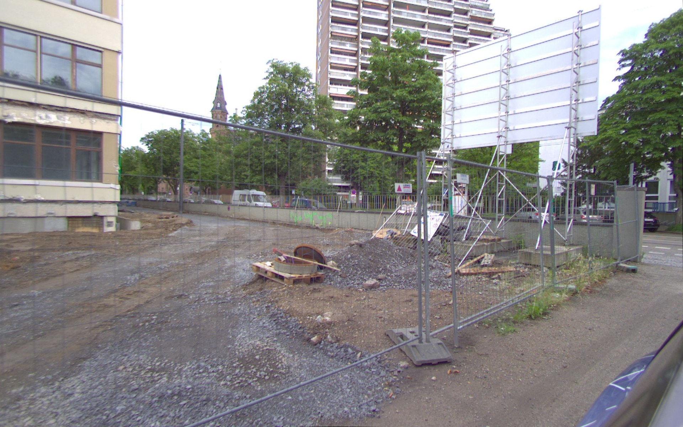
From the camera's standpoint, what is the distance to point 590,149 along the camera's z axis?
29.9 metres

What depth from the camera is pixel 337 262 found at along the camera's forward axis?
6750 mm

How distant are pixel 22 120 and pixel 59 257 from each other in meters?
12.1

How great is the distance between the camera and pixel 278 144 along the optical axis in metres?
30.0

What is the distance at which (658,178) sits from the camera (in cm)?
3346

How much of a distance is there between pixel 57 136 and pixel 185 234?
10908 mm

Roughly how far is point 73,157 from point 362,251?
58.4 feet

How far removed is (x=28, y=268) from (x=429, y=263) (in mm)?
8552

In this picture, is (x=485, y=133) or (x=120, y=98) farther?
(x=485, y=133)

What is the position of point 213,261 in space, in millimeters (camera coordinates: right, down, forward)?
(-3005, 1215, 8594)

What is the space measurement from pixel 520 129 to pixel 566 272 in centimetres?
581

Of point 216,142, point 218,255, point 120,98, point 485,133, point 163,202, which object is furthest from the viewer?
point 163,202

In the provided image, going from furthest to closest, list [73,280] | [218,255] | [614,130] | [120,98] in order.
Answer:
[614,130] > [218,255] > [73,280] > [120,98]

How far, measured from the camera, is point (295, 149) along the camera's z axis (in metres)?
31.4

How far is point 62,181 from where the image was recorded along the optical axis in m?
17.6

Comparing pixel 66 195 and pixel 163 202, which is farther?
pixel 163 202

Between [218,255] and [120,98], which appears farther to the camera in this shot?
[218,255]

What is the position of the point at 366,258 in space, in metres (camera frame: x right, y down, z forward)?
(0.58, 0.92, 6.86)

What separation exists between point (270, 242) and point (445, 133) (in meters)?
7.54

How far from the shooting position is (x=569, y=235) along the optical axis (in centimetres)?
1062

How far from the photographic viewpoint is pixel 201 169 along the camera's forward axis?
1469 inches

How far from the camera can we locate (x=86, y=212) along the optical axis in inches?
713

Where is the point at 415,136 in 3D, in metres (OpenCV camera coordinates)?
(4.13, -3.70, 18.54)
